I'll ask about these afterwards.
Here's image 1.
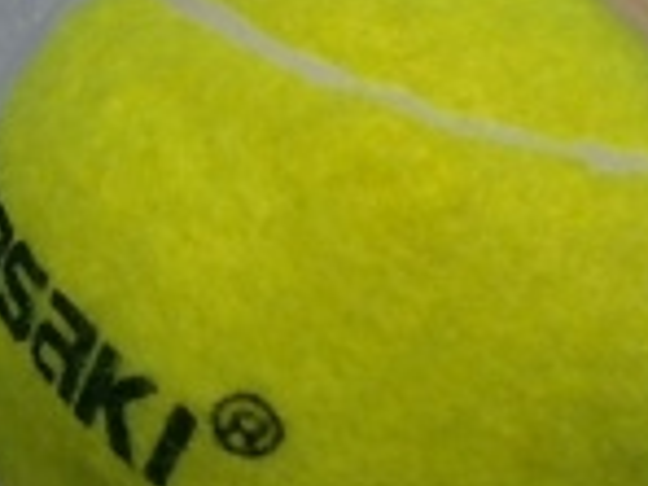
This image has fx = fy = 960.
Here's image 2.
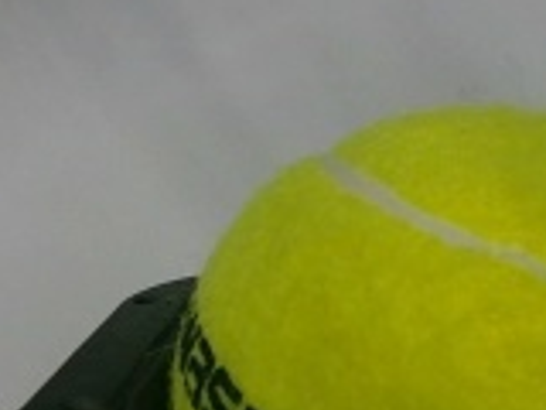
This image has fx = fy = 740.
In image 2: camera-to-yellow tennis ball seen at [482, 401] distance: 5.8 cm.
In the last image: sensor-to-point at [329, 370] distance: 6.4 cm.
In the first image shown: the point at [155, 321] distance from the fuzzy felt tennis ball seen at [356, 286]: 1.3 cm.
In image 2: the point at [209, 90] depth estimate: 23.8 cm.
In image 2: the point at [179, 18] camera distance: 24.6 cm.
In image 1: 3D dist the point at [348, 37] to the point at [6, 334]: 3.3 cm.
